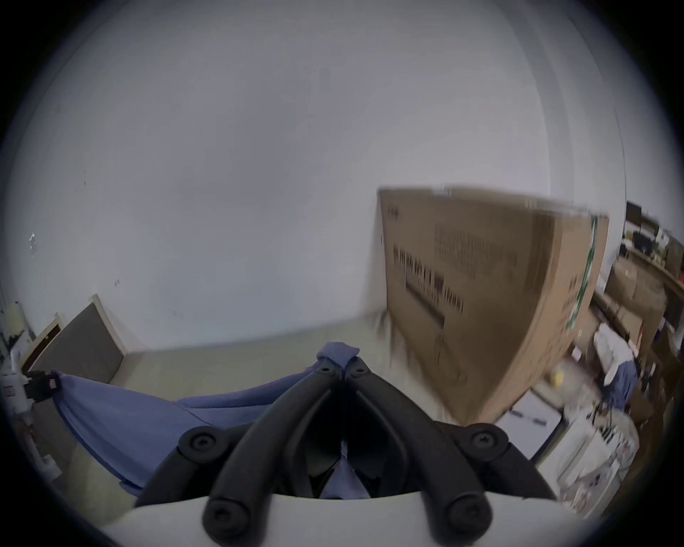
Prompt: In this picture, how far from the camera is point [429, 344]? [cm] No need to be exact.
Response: 52 cm.

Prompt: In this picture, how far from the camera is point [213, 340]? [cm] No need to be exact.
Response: 77 cm.

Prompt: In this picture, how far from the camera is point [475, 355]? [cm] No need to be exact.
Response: 32 cm.

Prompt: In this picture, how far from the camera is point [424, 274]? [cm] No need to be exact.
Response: 50 cm.

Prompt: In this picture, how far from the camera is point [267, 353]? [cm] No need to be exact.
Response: 70 cm.

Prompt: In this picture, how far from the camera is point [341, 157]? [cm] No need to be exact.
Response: 62 cm.

